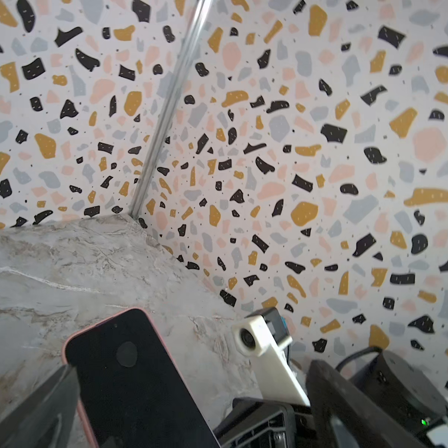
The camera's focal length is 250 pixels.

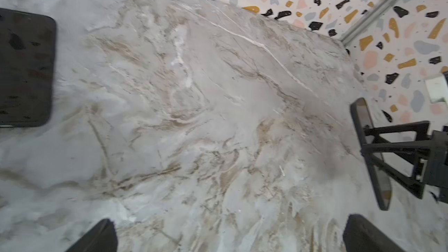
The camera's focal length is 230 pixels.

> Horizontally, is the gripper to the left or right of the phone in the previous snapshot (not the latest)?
right
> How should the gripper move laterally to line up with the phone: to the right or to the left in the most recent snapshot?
left
